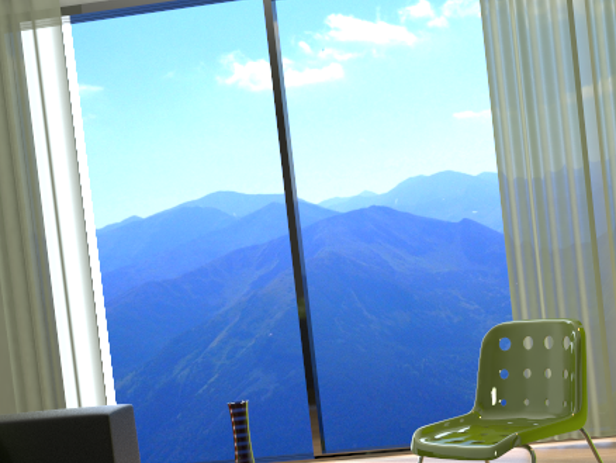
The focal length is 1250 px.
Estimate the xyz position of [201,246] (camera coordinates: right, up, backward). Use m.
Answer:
(-1.06, -0.16, -12.56)

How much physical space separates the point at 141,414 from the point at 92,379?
5.94 metres

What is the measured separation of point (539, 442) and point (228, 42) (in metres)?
7.39

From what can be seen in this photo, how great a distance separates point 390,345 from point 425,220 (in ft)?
4.30

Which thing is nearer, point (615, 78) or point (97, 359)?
point (615, 78)

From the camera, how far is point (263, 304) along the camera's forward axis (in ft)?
41.4

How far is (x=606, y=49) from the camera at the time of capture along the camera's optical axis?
5938 mm

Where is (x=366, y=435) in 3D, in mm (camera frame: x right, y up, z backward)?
(592, -2069, -12551)

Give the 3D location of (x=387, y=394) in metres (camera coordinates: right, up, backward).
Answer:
(0.80, -1.65, -12.53)

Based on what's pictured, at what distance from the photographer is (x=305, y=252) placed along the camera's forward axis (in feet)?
41.4

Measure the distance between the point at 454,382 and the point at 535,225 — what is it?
21.7ft

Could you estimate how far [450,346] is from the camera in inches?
490

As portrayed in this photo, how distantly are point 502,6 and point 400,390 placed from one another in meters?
6.99

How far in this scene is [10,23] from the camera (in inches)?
260

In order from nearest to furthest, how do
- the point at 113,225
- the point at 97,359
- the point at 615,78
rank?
the point at 615,78, the point at 97,359, the point at 113,225

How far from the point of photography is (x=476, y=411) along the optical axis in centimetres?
433

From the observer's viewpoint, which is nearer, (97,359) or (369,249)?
(97,359)

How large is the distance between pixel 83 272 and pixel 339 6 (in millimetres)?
6741

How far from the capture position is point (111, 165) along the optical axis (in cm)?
1236

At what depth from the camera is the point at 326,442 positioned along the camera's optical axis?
12575 mm

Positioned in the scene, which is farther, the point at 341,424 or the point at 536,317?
the point at 341,424

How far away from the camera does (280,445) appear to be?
41.3 feet

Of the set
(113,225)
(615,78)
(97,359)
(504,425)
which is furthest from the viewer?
(113,225)
